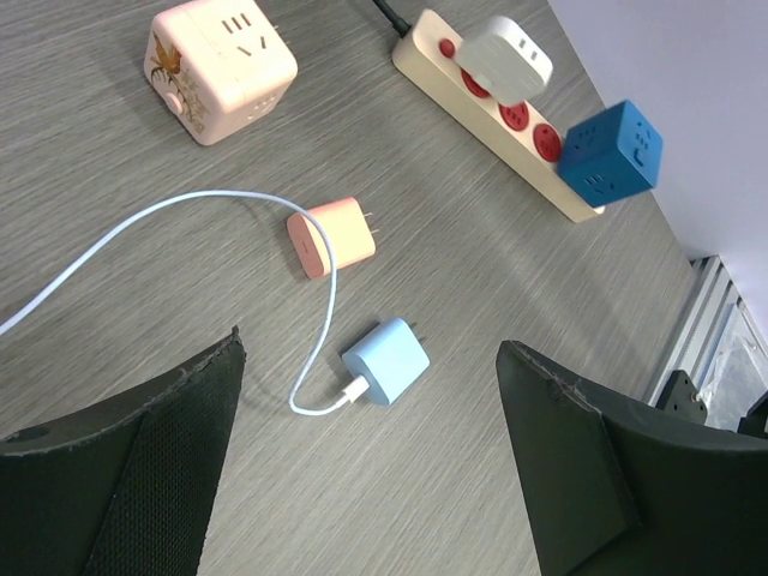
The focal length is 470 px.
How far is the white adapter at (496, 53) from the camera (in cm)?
35.6
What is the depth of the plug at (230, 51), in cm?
26.4
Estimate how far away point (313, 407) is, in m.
0.298
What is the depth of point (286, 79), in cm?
26.8
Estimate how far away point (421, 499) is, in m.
0.328
